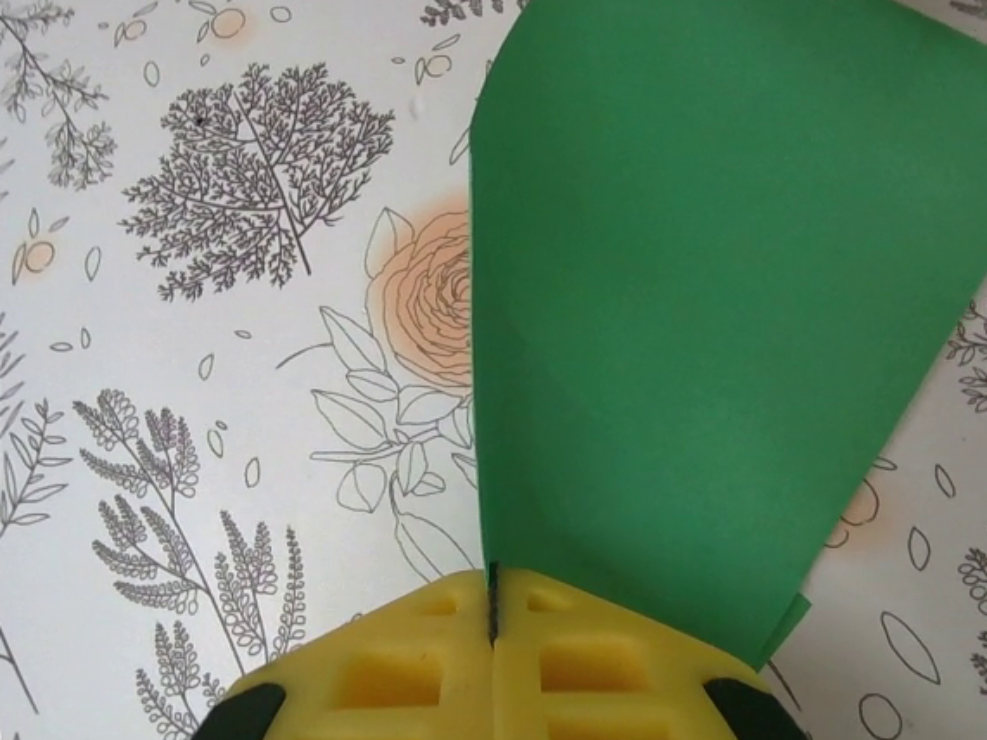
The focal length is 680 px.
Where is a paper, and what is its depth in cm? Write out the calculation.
Location: (752, 182)
Endpoints: (471, 160), (911, 397)
Span in the image = sqrt((911 - 471)**2 + (397 - 160)**2) = 500 px
Real span ~ 9.3 cm
Distance = focal length * real span / span in the image = 680 * 9.3 / 500 = 12.6 cm
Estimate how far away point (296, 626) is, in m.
0.117
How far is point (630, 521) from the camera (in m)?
0.114
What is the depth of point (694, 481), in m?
0.114
